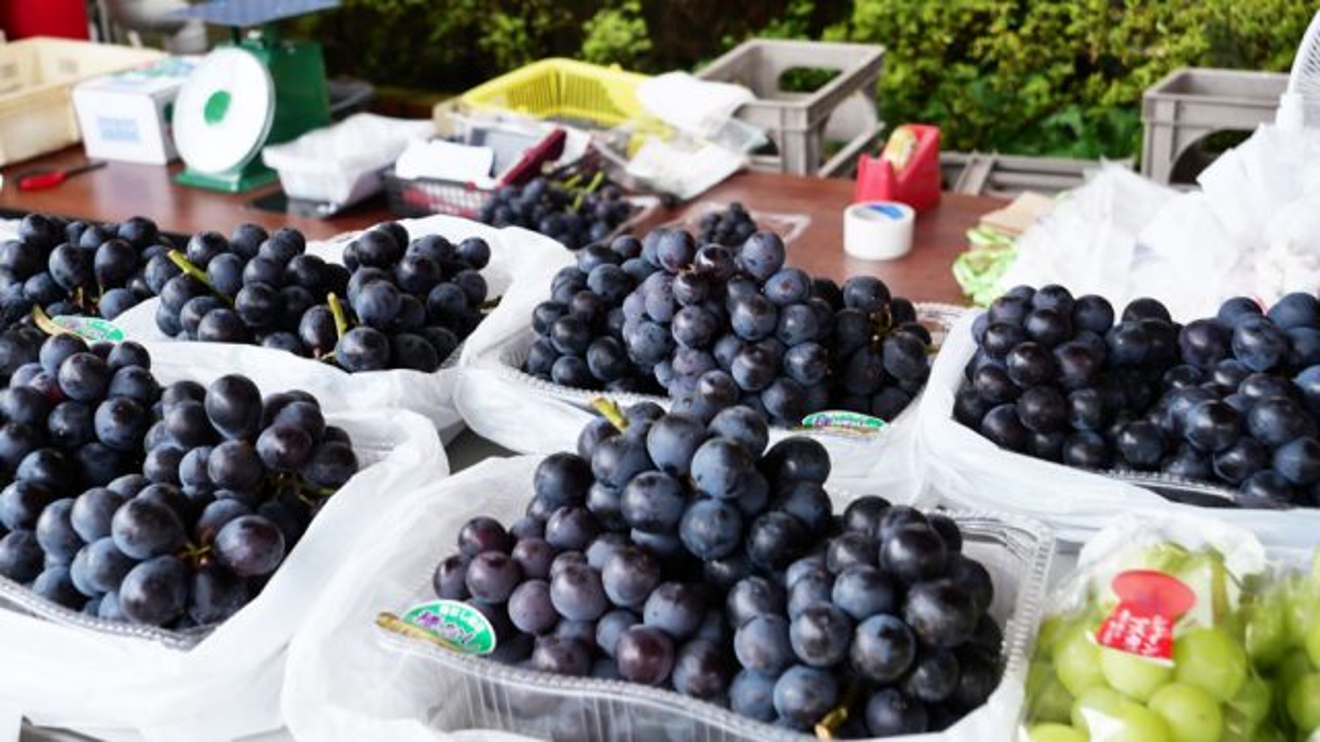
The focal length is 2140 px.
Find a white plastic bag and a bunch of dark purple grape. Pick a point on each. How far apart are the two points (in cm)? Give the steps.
White plastic bag: pixel (570, 409), depth: about 140.1 cm
Bunch of dark purple grape: pixel (727, 328), depth: about 135.4 cm
Difference in the image plane: about 11.4 cm
Depth difference = 140.1 - 135.4 = 4.7 cm
Distance = sqrt(difference in the image plane^2 + depth difference^2) = sqrt(11.4^2 + 4.7^2) = 12.3 cm
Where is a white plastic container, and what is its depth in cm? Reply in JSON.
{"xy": [343, 157], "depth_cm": 212.1}
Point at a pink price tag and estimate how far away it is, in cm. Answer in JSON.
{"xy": [1145, 613], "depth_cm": 111.0}
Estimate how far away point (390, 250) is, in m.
1.48
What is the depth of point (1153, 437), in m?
1.29
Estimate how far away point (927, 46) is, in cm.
303.2
